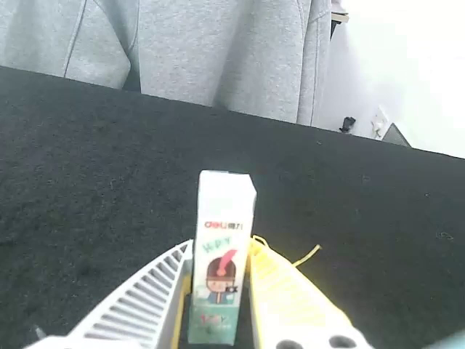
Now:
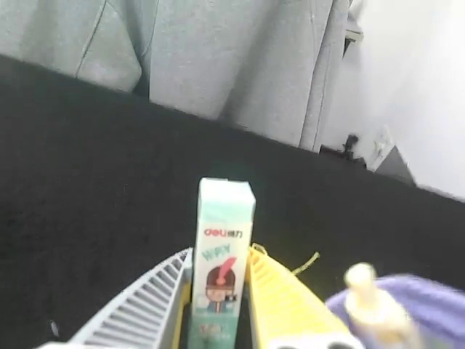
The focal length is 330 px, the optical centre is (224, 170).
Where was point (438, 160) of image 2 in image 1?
[436, 131]
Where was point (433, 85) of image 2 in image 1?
[424, 58]
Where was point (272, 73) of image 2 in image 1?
[261, 53]
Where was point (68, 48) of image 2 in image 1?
[53, 48]
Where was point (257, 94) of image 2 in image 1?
[248, 77]
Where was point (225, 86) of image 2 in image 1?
[215, 72]
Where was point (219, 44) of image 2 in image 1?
[205, 29]
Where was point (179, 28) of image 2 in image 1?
[162, 16]
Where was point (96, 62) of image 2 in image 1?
[83, 59]
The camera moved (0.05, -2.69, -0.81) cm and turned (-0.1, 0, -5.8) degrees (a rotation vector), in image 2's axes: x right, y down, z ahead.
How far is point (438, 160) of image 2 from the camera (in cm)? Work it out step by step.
Match in image 1: (436, 131)
Lens distortion: small
With the camera's turn undone = (436, 131) rotated by (0.1, 0, 5.8) degrees = (439, 152)
Disparity in y = 152 − 160 = -8 px, too small to triangulate
Depth by eye ≈ 117.5 cm
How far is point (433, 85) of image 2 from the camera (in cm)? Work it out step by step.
Match in image 1: (424, 58)
Lens distortion: small
With the camera's turn undone = (424, 58) rotated by (0.1, 0, 5.8) degrees = (434, 78)
Disparity in y = 78 − 85 = -7 px, too small to triangulate
Depth by eye ≈ 134.1 cm
